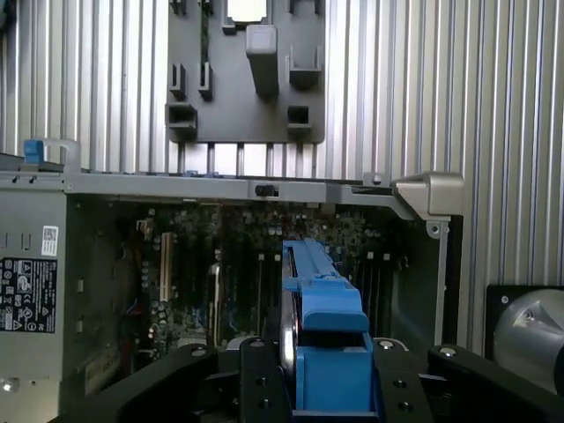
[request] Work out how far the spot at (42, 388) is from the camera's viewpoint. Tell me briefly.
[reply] It's about 11.8 in away.
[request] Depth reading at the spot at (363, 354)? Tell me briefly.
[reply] It's 3.8 in away.
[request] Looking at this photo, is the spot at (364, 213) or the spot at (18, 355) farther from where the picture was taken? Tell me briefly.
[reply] the spot at (364, 213)
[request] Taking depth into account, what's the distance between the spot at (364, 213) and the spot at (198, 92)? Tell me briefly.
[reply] Just about 10.5 in.
